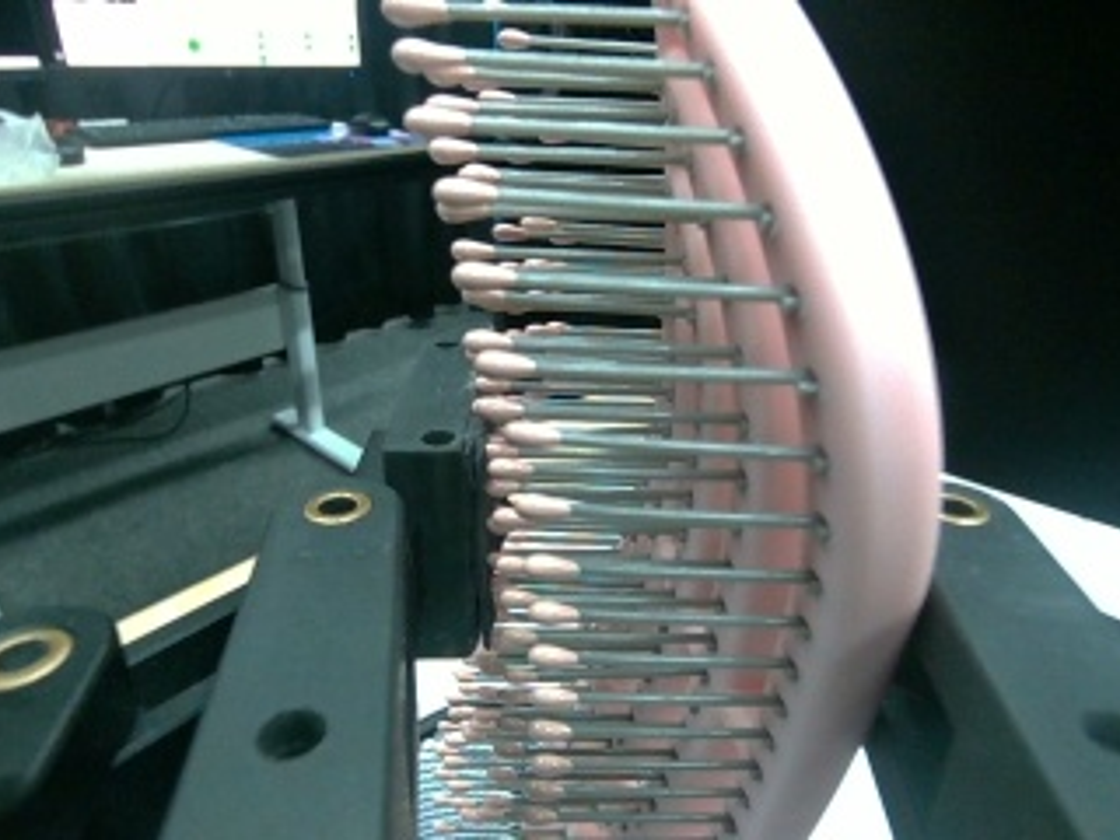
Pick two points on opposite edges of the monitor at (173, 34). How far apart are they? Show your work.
Real size: about 58.7 cm
Edge pixels: (54, 34), (358, 34)
Size in the image = 358 - 54 = 304 px
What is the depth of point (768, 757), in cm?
8.0
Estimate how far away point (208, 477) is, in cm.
174.5
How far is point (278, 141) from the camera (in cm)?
130.9
